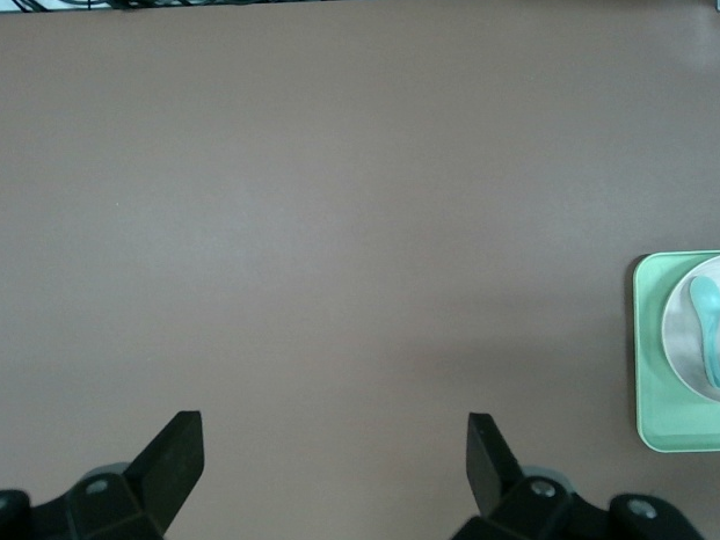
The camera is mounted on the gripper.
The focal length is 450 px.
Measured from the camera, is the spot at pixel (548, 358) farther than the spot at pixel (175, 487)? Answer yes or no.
yes
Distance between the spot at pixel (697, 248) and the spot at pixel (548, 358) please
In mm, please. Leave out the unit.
244
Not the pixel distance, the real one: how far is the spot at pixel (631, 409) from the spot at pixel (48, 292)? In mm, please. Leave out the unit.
805
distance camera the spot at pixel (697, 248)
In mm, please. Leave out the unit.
586
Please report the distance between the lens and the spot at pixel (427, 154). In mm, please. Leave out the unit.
596
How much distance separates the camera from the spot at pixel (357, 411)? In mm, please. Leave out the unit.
603
